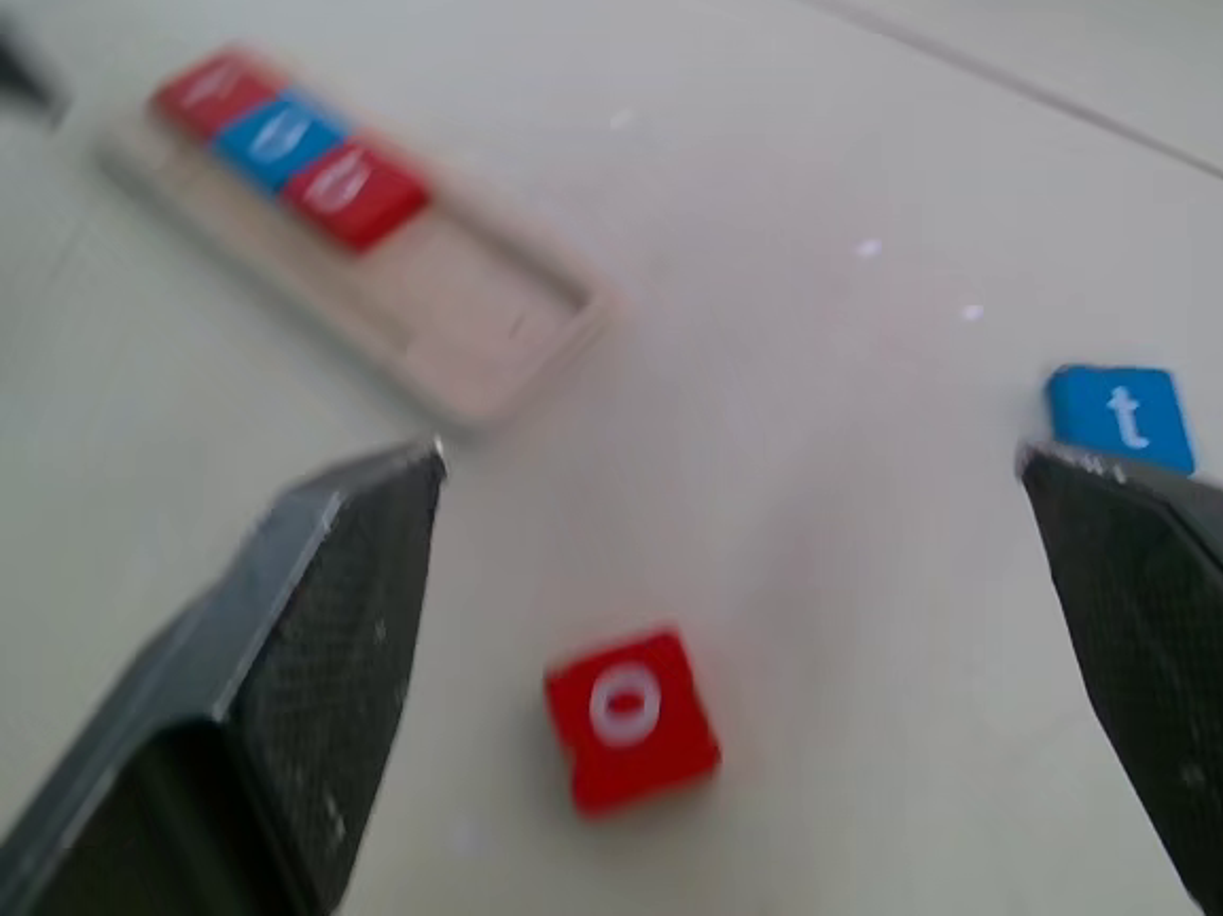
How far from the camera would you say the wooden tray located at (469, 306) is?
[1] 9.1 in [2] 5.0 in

1

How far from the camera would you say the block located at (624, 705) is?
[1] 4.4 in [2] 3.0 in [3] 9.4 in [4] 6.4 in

4

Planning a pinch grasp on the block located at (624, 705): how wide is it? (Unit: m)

0.028 m.

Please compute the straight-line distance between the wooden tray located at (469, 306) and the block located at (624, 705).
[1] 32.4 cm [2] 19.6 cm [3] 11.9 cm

3

